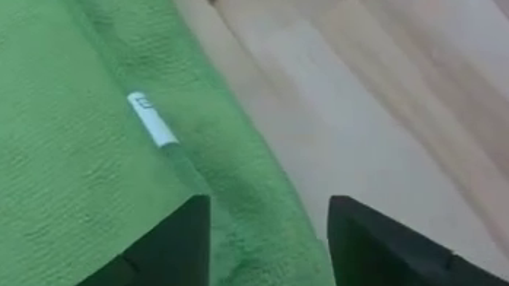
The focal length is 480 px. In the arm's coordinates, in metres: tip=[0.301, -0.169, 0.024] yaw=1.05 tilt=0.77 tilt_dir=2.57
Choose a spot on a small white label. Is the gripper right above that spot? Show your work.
Small white label: at (159, 133)
Where the gripper would land: (256, 237)
Gap right in the image ≈ -0.031 m
Gap up in the image ≈ 0.033 m
Image right, in the arm's axes = (cos(yaw), sin(yaw)) = (cos(1.05), sin(1.05)) = (0.498, 0.867)
Image up, in the arm's axes = (-sin(yaw), cos(yaw)) = (-0.867, 0.498)
Move = gap right * image right + gap up * image up = -0.031 * (0.498, 0.867) + 0.033 * (-0.867, 0.498) = (-0.044, -0.010) m
Goal = tip + move = (0.301, -0.169) + (-0.044, -0.010) = (0.257, -0.179) m
Distance to move = sqrt((-0.044)^2 + (-0.010)^2) = 0.045 m
Lined up (within 0.02 m)? 0.045 >= 0.02, so no
